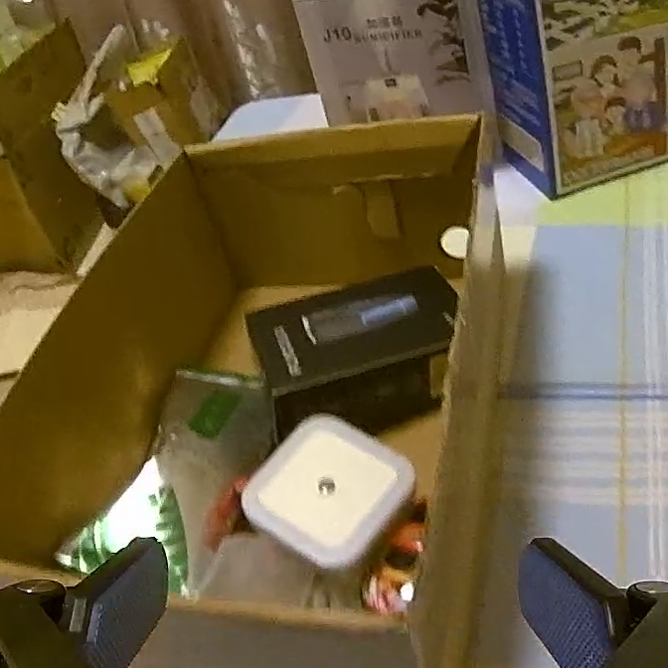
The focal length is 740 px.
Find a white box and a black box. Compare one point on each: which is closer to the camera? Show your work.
White box: at (392, 28), depth ≈ 52.6 cm
Black box: at (364, 355), depth ≈ 40.5 cm
Compare the depths: 40.5 < 52.6
Closer to the camera: black box
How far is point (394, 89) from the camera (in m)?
0.57
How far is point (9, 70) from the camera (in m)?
1.05
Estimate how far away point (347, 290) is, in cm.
44.9
